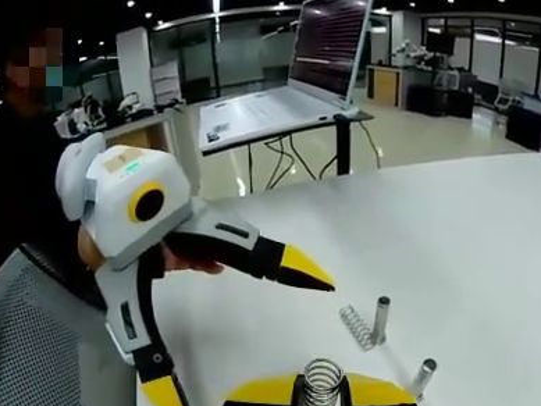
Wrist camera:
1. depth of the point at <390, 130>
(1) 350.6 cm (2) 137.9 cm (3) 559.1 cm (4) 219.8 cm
(1)
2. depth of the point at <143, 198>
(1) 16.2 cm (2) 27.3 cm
(1)
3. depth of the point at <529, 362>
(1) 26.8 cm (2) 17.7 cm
(2)
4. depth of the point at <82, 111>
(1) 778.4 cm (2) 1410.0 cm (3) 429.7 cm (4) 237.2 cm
(3)
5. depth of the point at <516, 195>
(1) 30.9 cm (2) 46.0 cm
(2)
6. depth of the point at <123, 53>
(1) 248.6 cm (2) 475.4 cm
(2)
